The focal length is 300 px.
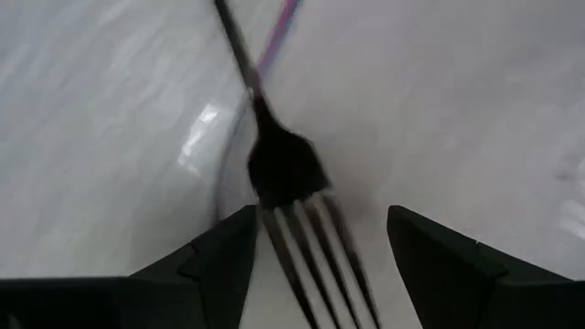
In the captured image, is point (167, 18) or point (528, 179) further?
point (528, 179)

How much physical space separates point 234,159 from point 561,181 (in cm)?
14.8

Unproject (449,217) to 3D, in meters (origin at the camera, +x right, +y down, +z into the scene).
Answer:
(0.066, 0.021, 0.126)

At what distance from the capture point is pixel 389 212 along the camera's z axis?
0.10m

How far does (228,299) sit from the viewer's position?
0.07 meters

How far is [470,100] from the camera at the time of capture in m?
0.13

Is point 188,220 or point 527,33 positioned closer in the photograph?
point 188,220

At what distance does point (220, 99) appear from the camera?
0.11 meters

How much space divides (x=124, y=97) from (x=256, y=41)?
5.3cm

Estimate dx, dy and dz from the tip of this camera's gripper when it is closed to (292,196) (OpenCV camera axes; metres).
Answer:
(-0.011, -0.007, 0.006)

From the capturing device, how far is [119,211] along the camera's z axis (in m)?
0.11

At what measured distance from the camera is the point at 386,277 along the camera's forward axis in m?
0.12

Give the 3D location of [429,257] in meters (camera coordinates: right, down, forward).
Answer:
(0.036, 0.024, 0.079)

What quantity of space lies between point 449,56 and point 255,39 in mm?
83

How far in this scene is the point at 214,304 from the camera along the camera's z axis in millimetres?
66

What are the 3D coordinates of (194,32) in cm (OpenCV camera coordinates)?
(-3.8, -5.1, 11.1)

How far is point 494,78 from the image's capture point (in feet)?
0.43

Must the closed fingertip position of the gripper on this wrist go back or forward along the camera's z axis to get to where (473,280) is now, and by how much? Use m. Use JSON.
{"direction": "back", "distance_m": 0.047}

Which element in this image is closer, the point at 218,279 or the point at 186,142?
the point at 218,279

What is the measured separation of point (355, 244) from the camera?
0.392 ft

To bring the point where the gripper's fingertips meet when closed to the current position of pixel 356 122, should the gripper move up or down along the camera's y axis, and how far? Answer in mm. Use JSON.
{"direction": "up", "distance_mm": 37}

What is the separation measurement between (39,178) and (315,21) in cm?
11.7

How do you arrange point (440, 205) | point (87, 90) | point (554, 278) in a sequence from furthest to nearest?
point (440, 205) > point (87, 90) > point (554, 278)

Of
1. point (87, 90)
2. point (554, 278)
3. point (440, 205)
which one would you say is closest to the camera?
point (554, 278)

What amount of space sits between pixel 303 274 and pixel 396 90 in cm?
8.4

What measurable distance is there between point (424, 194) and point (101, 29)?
0.461 ft

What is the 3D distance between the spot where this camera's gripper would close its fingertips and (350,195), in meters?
0.02
